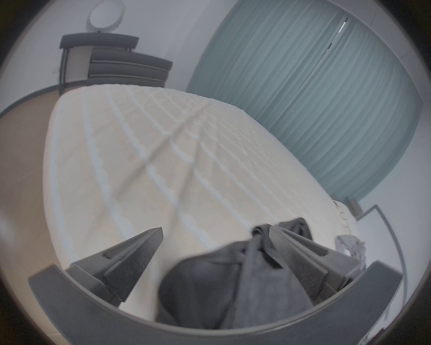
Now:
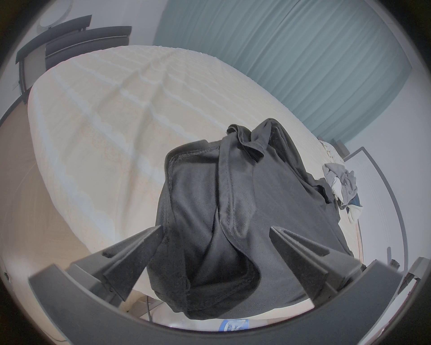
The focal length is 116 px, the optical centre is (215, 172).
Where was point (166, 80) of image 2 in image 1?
[197, 154]
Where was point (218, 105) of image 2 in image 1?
[246, 190]
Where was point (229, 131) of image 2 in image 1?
[253, 233]
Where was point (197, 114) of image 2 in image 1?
[226, 211]
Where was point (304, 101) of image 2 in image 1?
[321, 159]
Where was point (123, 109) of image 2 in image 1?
[149, 203]
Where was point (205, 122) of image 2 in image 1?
[232, 223]
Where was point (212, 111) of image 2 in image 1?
[240, 204]
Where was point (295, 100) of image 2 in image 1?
[312, 158]
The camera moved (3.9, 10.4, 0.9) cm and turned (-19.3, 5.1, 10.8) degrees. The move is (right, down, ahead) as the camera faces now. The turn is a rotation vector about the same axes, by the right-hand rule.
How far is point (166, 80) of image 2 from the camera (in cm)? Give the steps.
Match in image 1: (197, 154)
Lens distortion: too large to triangulate
Estimated depth ≈ 21.7 cm
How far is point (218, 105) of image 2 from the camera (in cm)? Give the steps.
Match in image 1: (246, 190)
Lens distortion: too large to triangulate
Estimated depth ≈ 25.8 cm
